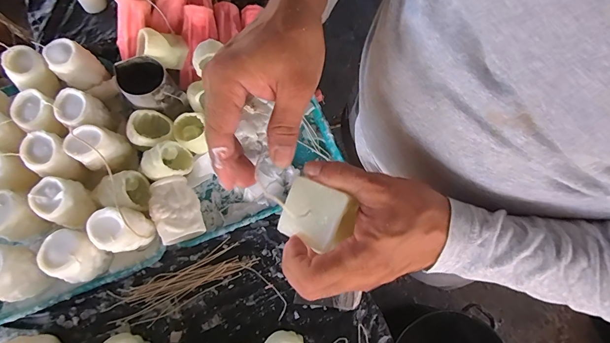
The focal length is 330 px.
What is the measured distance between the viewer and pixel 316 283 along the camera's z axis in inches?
9.25

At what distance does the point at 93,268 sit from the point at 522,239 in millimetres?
581

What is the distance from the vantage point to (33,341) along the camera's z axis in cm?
48.0

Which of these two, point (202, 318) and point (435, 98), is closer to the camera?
point (435, 98)

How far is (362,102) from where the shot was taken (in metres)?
0.345

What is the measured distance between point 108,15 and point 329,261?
729 mm

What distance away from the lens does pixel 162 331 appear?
0.554 meters

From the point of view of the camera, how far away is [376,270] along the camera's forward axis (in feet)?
0.789

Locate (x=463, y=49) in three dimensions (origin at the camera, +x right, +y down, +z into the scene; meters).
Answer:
(0.106, -0.081, 0.223)

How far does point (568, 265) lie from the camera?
242 mm

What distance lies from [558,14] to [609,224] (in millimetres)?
191

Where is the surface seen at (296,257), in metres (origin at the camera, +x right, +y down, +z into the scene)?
(-0.006, 0.064, 0.247)

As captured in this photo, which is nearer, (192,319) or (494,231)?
(494,231)

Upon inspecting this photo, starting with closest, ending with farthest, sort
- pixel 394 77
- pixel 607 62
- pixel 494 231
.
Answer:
pixel 607 62 → pixel 494 231 → pixel 394 77

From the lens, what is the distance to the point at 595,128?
6.88 inches

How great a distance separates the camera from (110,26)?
671mm

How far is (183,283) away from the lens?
0.571 m

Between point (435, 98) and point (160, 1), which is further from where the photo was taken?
point (160, 1)

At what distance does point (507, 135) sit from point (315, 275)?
16.2 centimetres

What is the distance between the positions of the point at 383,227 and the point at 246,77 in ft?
0.472

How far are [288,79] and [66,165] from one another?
19.67 inches

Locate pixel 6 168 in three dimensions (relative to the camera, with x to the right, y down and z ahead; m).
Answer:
(-0.467, -0.004, 0.523)

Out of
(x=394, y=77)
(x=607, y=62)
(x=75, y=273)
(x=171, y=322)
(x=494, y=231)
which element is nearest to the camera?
(x=607, y=62)
